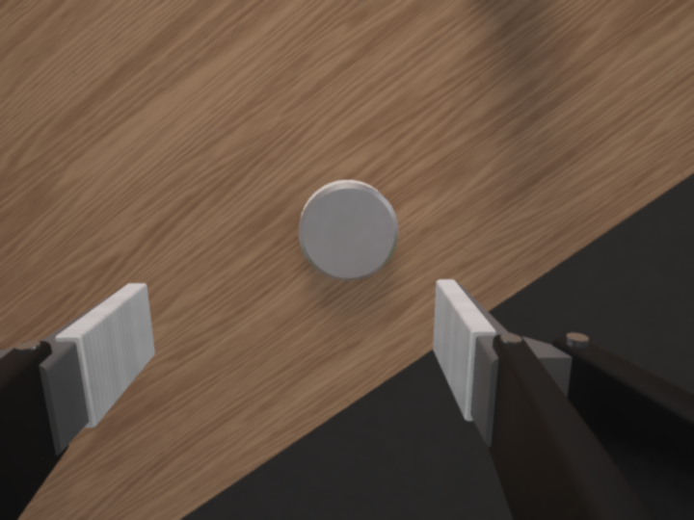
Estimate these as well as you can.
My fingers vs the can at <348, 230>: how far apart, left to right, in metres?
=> right by 0.025
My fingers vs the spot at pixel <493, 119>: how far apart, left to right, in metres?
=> right by 0.152
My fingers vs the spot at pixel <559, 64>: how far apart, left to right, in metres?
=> right by 0.207
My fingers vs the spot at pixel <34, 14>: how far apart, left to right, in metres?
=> left by 0.223
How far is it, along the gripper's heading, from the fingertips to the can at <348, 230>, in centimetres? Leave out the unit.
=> 24.0
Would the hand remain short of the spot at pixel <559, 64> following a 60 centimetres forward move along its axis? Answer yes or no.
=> no
